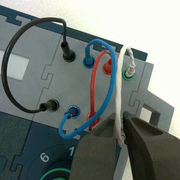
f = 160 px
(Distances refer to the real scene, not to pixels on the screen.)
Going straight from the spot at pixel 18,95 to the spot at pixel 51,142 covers sixty-two millimetres.
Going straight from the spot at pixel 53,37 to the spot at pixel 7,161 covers one hundred forty millimetres.
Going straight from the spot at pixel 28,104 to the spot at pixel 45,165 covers sixty-six millimetres.
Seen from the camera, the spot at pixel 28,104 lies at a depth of one hundred eighty millimetres.
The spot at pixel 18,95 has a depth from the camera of one hundred eighty-one millimetres.
